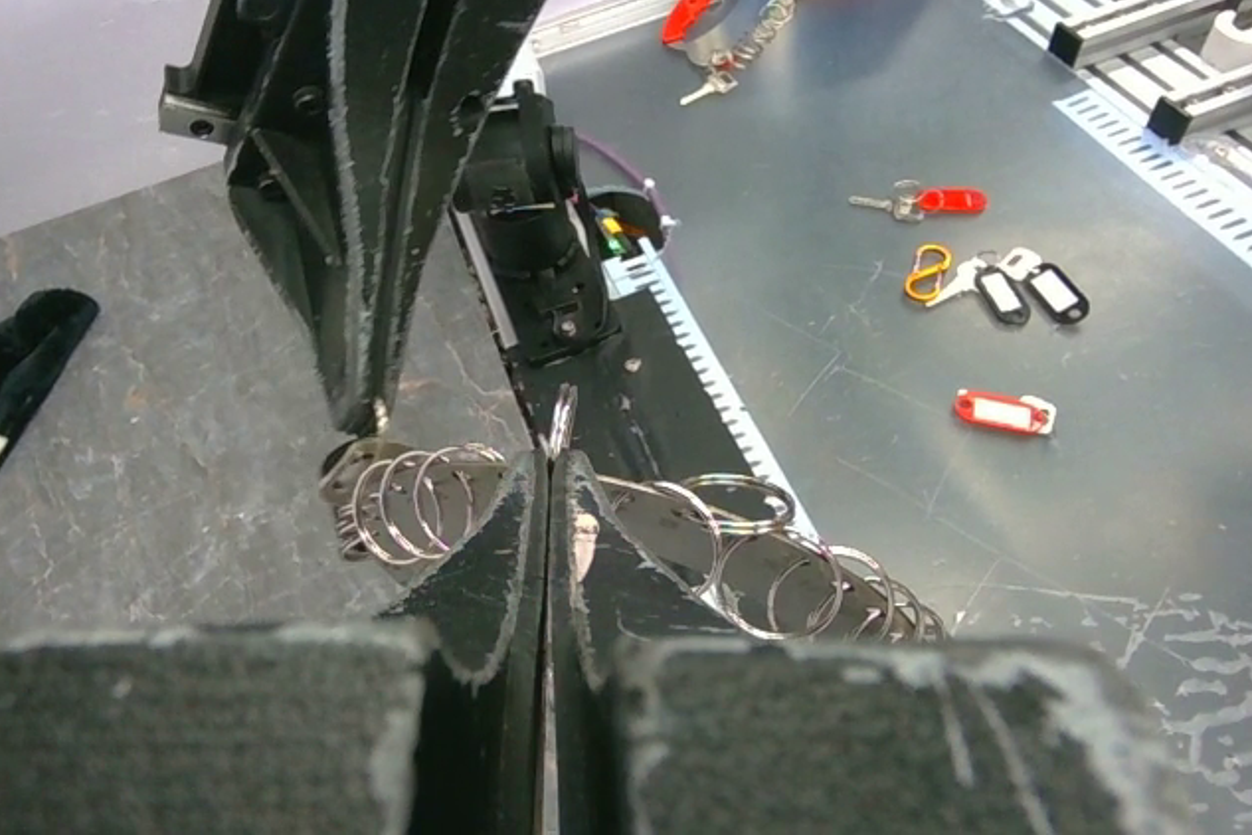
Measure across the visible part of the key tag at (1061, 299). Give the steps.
Physical size ≈ 4.3 cm
Edges: (1034, 269), (1079, 319)
Apparent size = √((1079 − 1034)² + (319 − 269)²) = 67 px
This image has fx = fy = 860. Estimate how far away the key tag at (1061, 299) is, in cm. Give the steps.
Depth = focal length × physical size ÷ apparent size = 860 × 4.3 ÷ 67 = 55.2 cm
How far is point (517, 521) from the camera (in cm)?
11.0
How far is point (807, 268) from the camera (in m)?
0.599
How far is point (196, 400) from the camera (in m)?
0.617
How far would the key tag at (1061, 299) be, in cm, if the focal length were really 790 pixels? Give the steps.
Depth = focal length × physical size ÷ apparent size = 790 × 4.3 ÷ 67 = 50.7 cm
